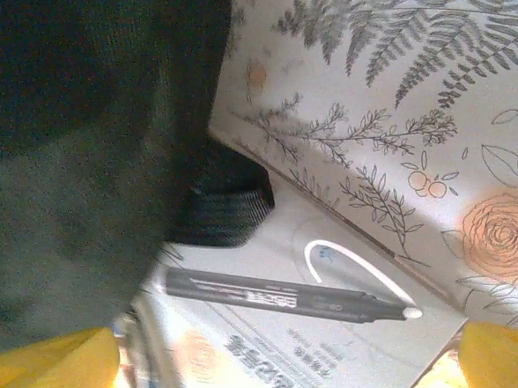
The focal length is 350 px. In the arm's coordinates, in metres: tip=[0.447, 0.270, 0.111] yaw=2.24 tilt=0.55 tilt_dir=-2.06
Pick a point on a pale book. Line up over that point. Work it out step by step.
Pale book: at (264, 373)
Spot straight below the gripper: (319, 300)
Error right in the picture ≈ -0.026 m
Error up in the picture ≈ -0.034 m
Picture right, in the arm's axes = (cos(yaw), sin(yaw)) = (cos(2.24), sin(2.24)) = (-0.620, 0.784)
Picture up, in the arm's axes = (-sin(yaw), cos(yaw)) = (-0.784, -0.620)
Move = error right × picture right + error up × picture up = -0.026 × (-0.620, 0.784) + (-0.034) × (-0.784, -0.620) = (0.043, 0.001) m
New position = tip + move = (0.447, 0.270) + (0.043, 0.001) = (0.490, 0.271) m
Length of the move = √(0.043² + 0.001²) = 0.043 m
Lined up to begin with (within 0.02 m)? 0.043 ≥ 0.02, so no
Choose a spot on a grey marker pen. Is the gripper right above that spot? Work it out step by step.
Grey marker pen: at (282, 296)
Spot straight below the gripper: (319, 300)
Error right in the picture ≈ -0.016 m
Error up in the picture ≈ 0.000 m
Picture right, in the arm's axes = (cos(yaw), sin(yaw)) = (cos(2.24), sin(2.24)) = (-0.620, 0.784)
Picture up, in the arm's axes = (-sin(yaw), cos(yaw)) = (-0.784, -0.620)
Move = error right × picture right + error up × picture up = -0.016 × (-0.620, 0.784) + 0.000 × (-0.784, -0.620) = (0.010, -0.013) m
New position = tip + move = (0.447, 0.270) + (0.010, -0.013) = (0.457, 0.257) m
Length of the move = √(0.010² + (-0.013)²) = 0.016 m
Lined up (within 0.02 m)? 0.016 < 0.02, so yes
